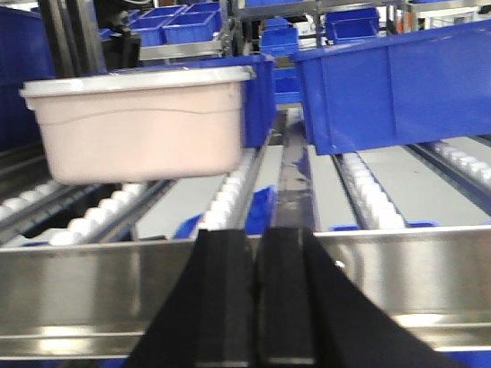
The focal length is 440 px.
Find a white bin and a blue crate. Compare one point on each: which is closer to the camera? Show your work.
White bin: at (143, 121), depth ≈ 57.7 cm
Blue crate: at (421, 89), depth ≈ 66.7 cm
Comparison: 57.7 < 66.7
Closer to the camera: white bin
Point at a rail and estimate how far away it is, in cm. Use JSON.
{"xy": [71, 288], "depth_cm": 35.5}
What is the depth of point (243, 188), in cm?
57.0
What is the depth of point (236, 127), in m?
0.613
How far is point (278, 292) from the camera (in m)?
0.089
